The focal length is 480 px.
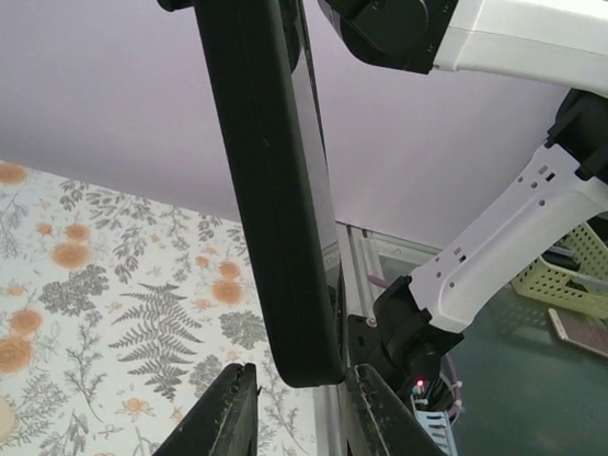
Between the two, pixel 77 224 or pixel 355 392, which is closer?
pixel 355 392

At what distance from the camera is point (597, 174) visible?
14.76 inches

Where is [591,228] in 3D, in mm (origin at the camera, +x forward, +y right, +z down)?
(974, 582, 1)

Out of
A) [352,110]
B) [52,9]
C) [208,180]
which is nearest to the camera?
[52,9]

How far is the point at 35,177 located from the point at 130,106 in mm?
163

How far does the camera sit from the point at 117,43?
2.021 ft

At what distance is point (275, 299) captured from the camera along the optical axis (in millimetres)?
81

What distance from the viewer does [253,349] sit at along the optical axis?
1.843 feet

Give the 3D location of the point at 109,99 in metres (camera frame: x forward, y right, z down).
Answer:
(0.662, -0.279, -0.183)

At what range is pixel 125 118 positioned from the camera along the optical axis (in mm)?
683

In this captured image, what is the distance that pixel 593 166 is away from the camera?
37.5cm

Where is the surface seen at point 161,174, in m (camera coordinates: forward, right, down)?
(0.743, -0.226, -0.084)

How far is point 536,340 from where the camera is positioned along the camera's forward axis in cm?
77.1

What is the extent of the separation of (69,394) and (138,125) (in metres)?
0.395

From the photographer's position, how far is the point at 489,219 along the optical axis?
0.447 metres

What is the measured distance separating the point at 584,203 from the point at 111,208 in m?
0.562

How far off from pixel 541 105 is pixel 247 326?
0.538 m

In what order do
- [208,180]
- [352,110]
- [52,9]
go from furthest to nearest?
[208,180]
[352,110]
[52,9]

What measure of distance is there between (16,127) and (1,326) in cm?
34.4

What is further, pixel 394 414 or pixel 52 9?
pixel 52 9

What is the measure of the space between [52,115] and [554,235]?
65.8 cm

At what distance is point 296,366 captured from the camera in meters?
0.086
